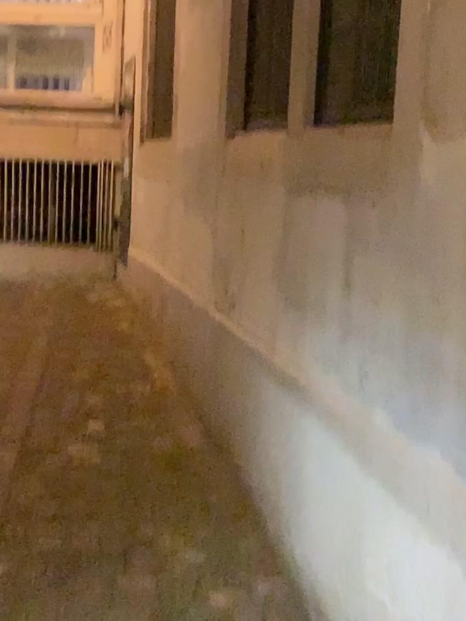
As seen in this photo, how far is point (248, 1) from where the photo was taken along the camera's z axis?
3347 millimetres

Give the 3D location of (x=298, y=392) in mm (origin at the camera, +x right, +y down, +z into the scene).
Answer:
(162, 205, 2636)

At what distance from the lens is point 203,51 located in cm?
377

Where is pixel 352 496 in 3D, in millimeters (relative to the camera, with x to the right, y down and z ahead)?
(252, 393, 2239)

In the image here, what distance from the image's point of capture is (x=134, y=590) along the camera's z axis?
2593 millimetres

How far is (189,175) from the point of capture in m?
4.05

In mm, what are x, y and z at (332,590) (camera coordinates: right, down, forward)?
(222, 625, 2372)

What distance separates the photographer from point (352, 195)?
7.66ft

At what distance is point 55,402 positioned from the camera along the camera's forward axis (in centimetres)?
403

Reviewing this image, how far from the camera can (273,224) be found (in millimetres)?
2944

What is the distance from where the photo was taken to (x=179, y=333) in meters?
4.18

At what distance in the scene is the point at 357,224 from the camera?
2.29 m
